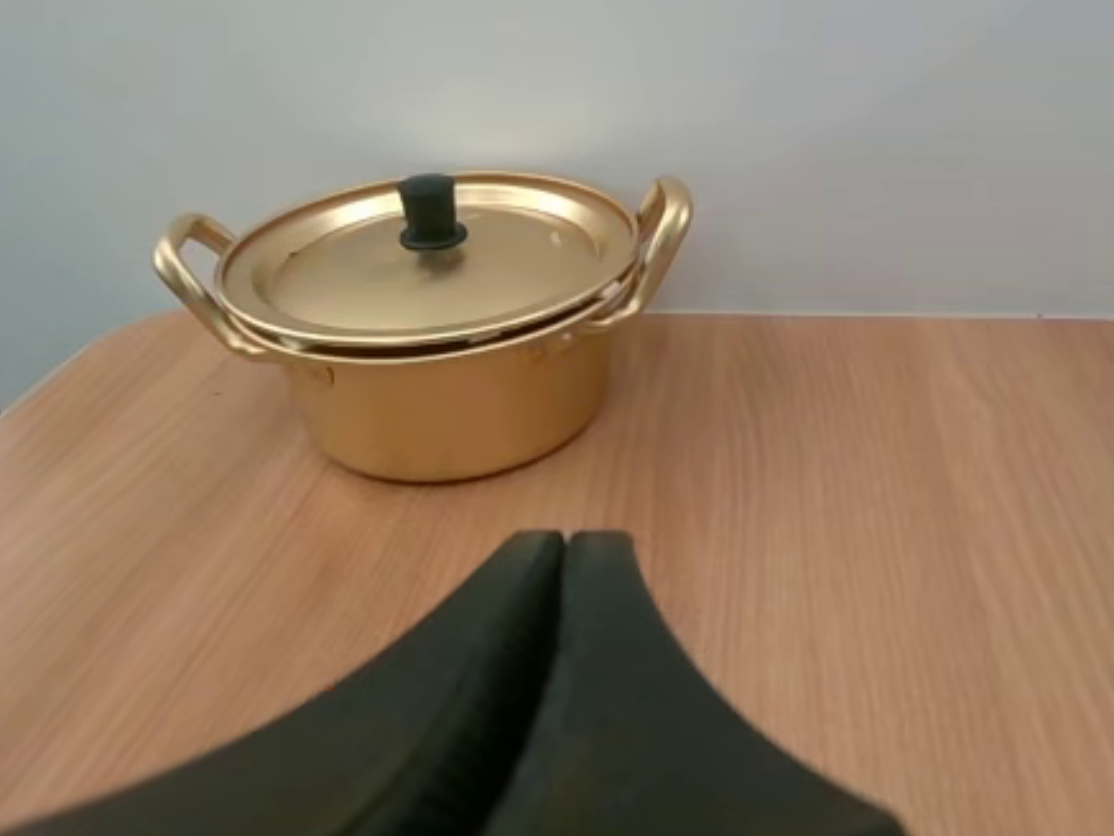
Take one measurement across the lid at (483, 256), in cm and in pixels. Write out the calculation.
Actual size ≈ 15.9 cm
Opposite edges: (220, 272), (632, 248)
Size in pixels = √((632 - 220)² + (272 - 248)²) = 413 px
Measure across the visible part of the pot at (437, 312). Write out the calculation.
Actual size ≈ 11.8 cm
Opposite edges: (421, 177), (421, 480)
Size in pixels = 480 - 177 = 303 px
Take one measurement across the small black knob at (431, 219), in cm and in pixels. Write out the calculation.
Actual size ≈ 2.9 cm
Opposite edges: (430, 174), (433, 247)
Size in pixels = √((433 - 430)² + (247 - 174)²) = 73 px
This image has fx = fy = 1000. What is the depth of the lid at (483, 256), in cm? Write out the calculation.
Distance = focal length · actual size / size in pixels = 1000 · 15.9 / 413 = 38.5 cm
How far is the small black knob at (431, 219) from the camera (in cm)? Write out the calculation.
Distance = focal length · actual size / size in pixels = 1000 · 2.9 / 73 = 39.7 cm
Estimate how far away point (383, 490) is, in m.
0.38
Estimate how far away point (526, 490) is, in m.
0.38
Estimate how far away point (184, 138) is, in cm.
48.6
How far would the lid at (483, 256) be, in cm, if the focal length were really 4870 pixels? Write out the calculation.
Distance = focal length · actual size / size in pixels = 4870 · 15.9 / 413 = 187.5 cm
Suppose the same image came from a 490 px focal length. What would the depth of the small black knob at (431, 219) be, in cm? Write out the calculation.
Distance = focal length · actual size / size in pixels = 490 · 2.9 / 73 = 19.5 cm
